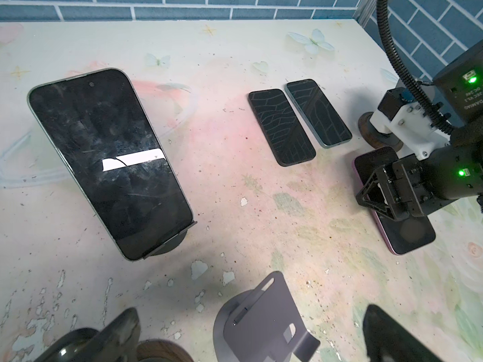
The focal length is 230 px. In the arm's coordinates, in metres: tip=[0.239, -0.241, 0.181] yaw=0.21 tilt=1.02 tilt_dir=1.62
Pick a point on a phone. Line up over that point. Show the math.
Phone: pixel (88, 111)
Where the gripper would land: (207, 325)
Gap right in the picture ~ -0.116 m
Gap up in the picture ~ 0.135 m
Picture right, in the arm's axes = (cos(yaw), sin(yaw)) = (cos(0.21), sin(0.21)) = (0.978, 0.208)
Picture up, in the arm's axes = (-sin(yaw), cos(yaw)) = (-0.208, 0.978)
Move = gap right * picture right + gap up * picture up = -0.116 * (0.978, 0.208) + 0.135 * (-0.208, 0.978) = (-0.142, 0.108) m
New position = tip + move = (0.239, -0.241) + (-0.142, 0.108) = (0.097, -0.133) m
Distance to move = sqrt((-0.142)**2 + 0.108**2) = 0.178 m
Lined up before moving (within 0.02 m)? 0.178 >= 0.02, so no
